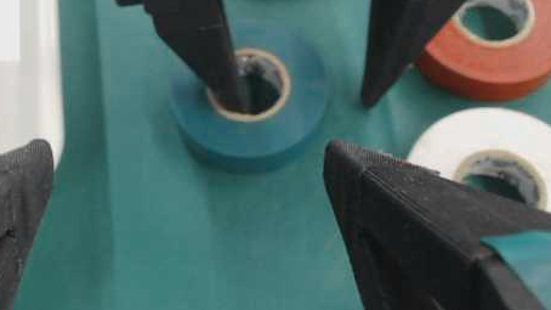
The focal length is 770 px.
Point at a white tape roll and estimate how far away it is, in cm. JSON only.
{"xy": [507, 145], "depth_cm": 31.9}
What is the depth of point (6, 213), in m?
0.137
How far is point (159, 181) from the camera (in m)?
0.346
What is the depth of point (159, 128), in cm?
35.7
